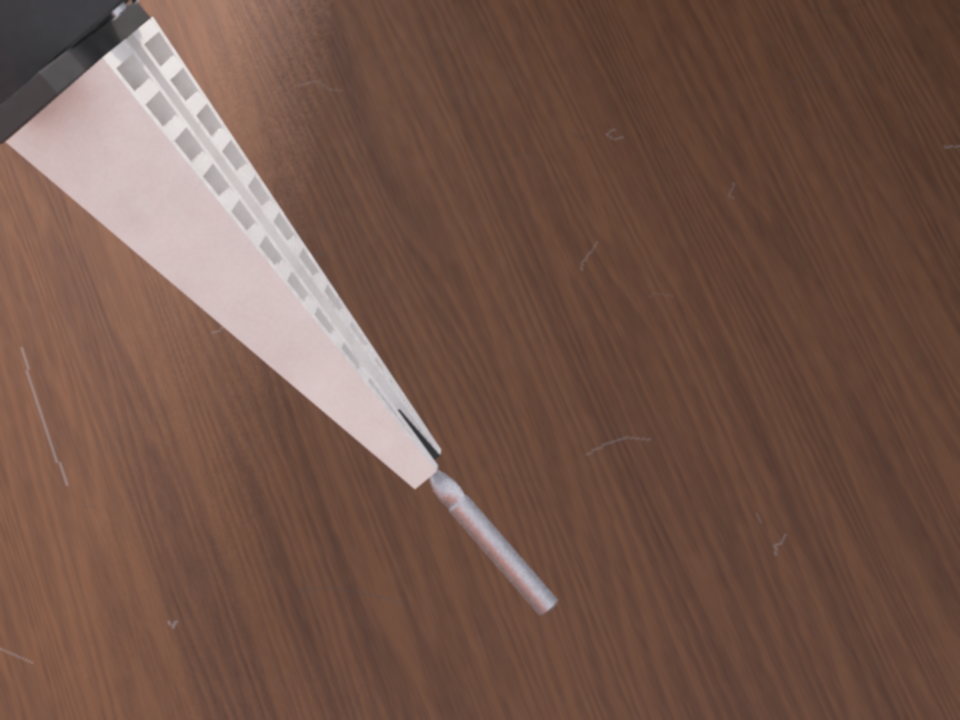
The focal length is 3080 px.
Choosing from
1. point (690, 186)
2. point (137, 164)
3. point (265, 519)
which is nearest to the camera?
point (137, 164)

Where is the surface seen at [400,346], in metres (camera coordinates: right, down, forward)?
(-0.024, -0.004, 0.933)

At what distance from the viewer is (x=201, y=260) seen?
2.160 feet

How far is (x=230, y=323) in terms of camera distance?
0.665 metres

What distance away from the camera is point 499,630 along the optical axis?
880 millimetres

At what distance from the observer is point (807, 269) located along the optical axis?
0.947m

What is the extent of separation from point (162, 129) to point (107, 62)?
0.019 m

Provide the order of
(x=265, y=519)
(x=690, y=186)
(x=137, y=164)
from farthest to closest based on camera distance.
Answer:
(x=690, y=186) → (x=265, y=519) → (x=137, y=164)

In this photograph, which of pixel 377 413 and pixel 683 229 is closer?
pixel 377 413

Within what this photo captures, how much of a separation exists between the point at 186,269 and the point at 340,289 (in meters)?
0.286

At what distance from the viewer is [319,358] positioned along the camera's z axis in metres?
0.670

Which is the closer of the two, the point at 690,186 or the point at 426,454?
the point at 426,454

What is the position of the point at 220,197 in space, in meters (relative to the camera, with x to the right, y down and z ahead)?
(-0.056, -0.035, 0.663)

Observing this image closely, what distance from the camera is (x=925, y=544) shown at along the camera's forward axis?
2.934ft

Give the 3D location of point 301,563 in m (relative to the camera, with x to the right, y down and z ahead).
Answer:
(-0.052, 0.059, 0.892)

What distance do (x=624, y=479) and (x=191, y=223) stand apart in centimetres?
28.0

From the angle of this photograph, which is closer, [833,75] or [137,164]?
[137,164]

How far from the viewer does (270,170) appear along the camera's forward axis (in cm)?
96.9

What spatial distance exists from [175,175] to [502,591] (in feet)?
0.881

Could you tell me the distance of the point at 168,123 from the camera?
2.156 feet

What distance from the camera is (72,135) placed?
2.114 ft

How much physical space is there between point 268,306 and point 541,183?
311 millimetres

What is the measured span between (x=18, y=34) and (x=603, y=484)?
1.015 feet
